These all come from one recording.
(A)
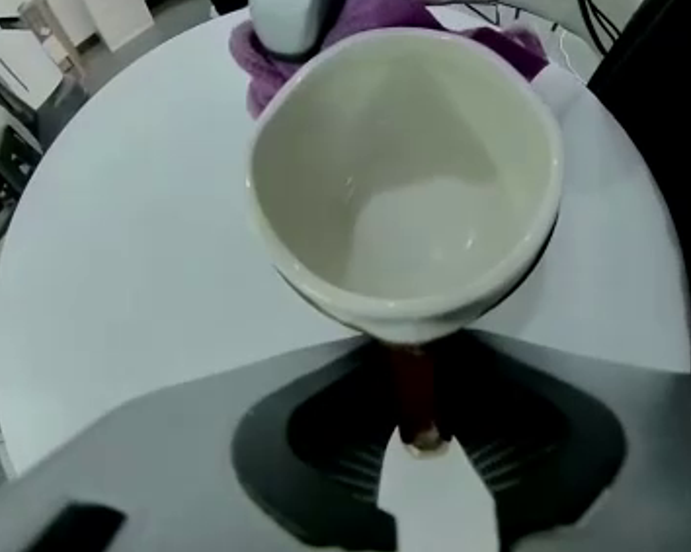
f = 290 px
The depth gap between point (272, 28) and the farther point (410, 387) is 2.9 cm.
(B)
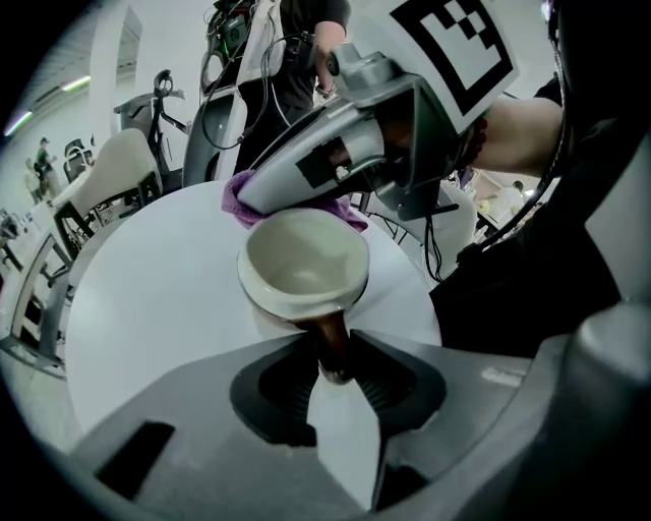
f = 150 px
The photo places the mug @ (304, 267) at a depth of 11.7 cm.
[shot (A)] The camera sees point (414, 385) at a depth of 10.2 cm.
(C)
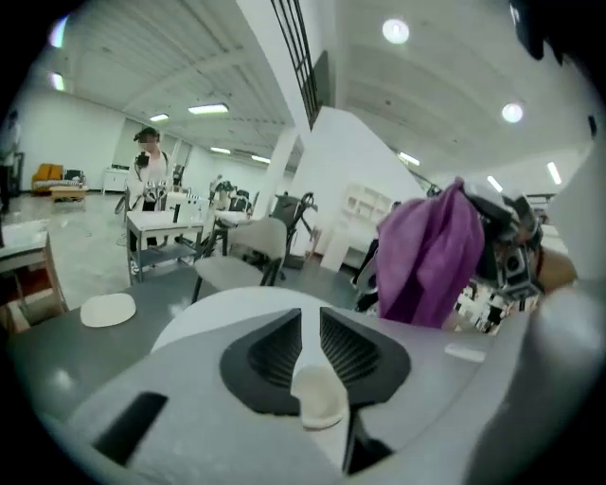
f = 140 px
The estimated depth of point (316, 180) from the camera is 324.4 cm.
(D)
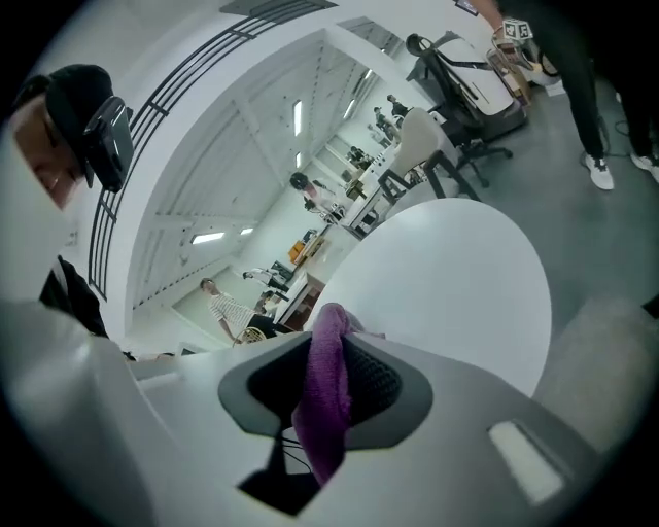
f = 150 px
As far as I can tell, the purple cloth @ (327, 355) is 8.6 cm from the camera.
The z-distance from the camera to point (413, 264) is 23.5 cm.
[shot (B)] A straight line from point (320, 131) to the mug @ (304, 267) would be 9.0 cm long.
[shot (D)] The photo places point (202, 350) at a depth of 244.0 cm.
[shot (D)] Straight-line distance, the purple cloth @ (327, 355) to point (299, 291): 154.0 cm.
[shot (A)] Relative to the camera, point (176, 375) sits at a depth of 17.1 cm.
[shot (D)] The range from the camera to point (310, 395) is 7.4 cm.
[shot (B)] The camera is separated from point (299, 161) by 7.9 cm.
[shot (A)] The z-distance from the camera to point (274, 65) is 8.6 cm.
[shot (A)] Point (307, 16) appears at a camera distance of 6.8 cm.
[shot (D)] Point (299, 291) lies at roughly 156.7 cm from the camera.
